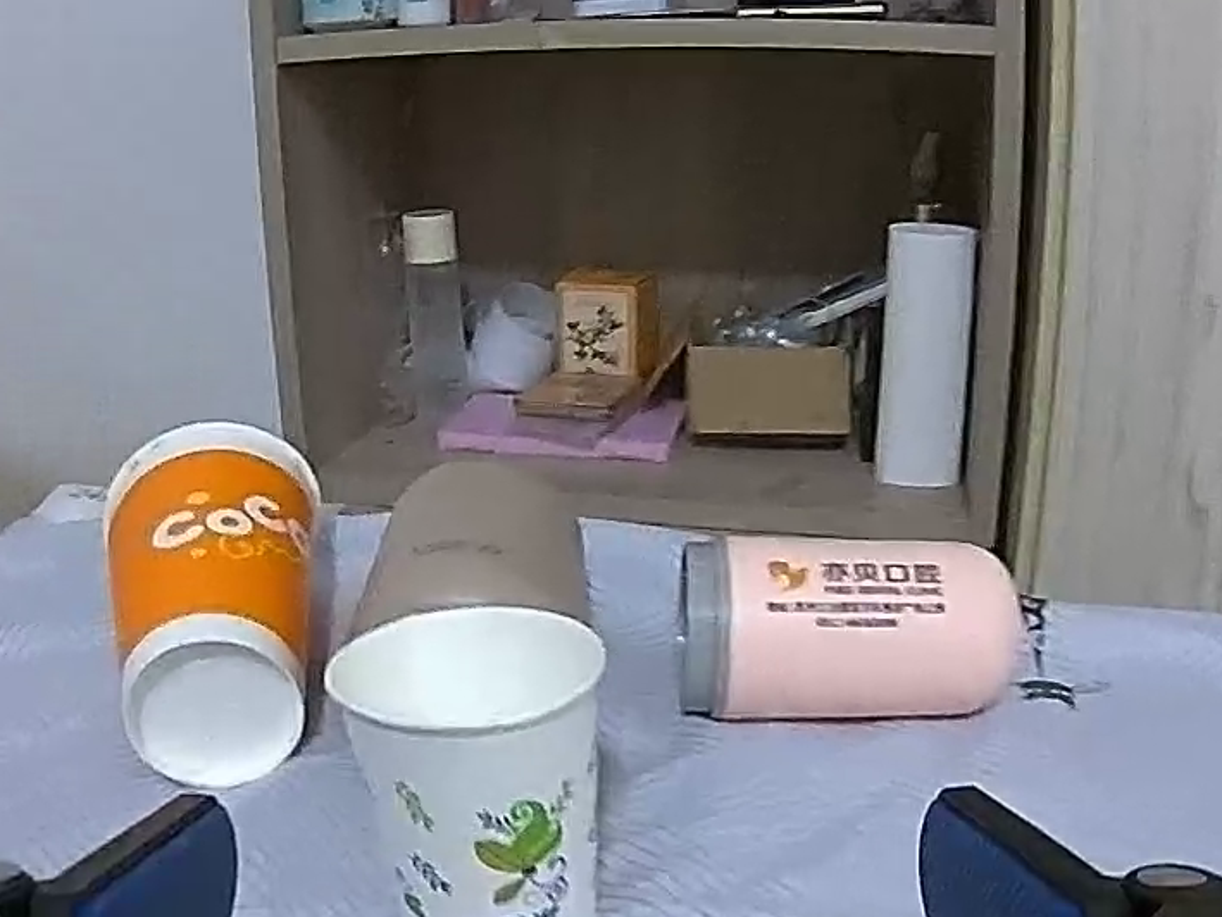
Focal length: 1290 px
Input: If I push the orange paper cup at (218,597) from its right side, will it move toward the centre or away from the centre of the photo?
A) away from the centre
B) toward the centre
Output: A
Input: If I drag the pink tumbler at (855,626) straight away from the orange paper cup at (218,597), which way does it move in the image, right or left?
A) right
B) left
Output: A
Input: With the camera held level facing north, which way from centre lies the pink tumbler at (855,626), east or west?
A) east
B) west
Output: A
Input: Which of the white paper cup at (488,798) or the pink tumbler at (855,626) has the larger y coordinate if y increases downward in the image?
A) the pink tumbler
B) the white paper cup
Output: B
